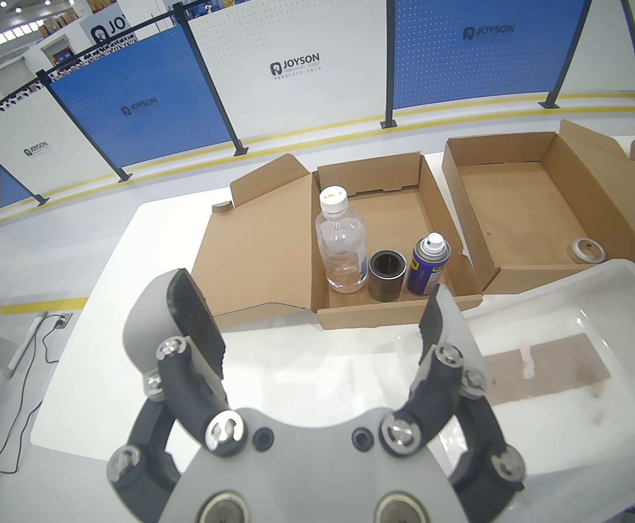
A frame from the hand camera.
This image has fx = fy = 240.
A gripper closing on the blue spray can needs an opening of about 4 centimeters.
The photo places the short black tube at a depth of 32 centimeters.
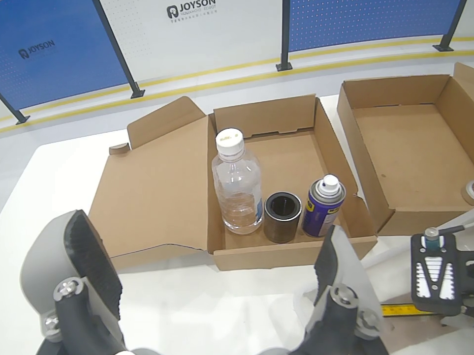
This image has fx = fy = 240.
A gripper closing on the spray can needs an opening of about 4 centimeters.
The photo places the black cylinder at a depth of 32 centimeters.
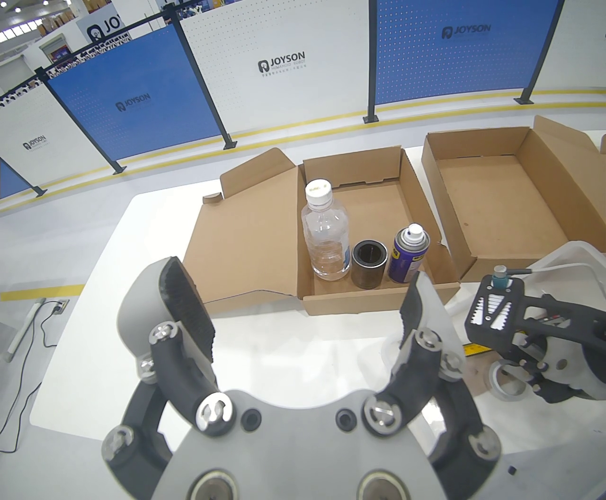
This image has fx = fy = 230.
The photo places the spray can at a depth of 30 centimeters.
